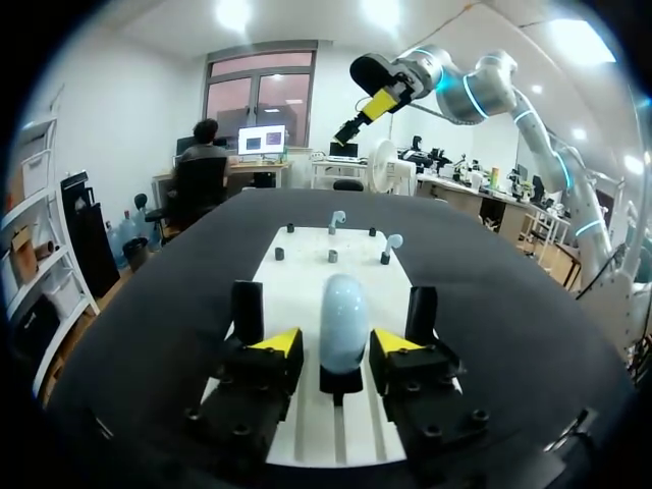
What's the pale blue earbud case's width? In mm, please. Spell it out.

twenty-three millimetres

If I drew a straight line from the white board located at (300, 251) to the pale blue earbud case located at (342, 310), how long would it be? In mm, please. Spell it out.

one hundred seventy-four millimetres

Which is closest to the camera between the white board and the pale blue earbud case?

the pale blue earbud case

